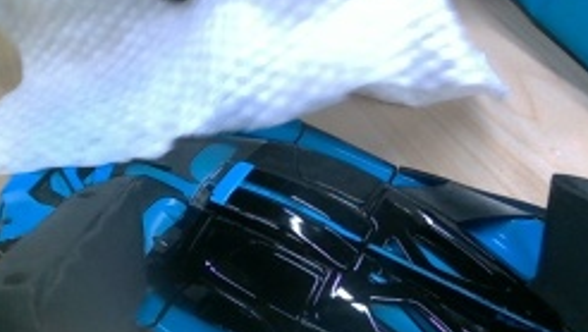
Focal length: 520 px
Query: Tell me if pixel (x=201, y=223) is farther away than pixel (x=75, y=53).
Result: no
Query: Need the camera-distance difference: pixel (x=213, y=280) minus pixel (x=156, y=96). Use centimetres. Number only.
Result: -3.4
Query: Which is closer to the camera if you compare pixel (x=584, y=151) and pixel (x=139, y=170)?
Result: pixel (x=139, y=170)
